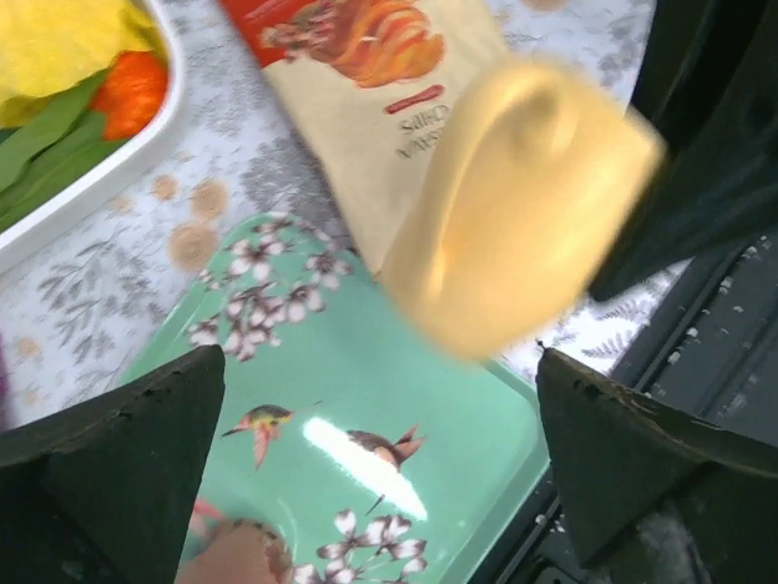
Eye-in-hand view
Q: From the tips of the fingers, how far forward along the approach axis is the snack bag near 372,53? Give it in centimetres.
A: 32.8 cm
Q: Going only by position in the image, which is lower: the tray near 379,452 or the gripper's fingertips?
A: the tray near 379,452
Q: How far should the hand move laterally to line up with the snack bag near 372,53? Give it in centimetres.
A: left by 0.8 cm
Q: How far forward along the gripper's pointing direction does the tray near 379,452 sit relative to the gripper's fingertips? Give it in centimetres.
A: 9.3 cm
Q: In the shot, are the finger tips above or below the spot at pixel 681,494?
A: above
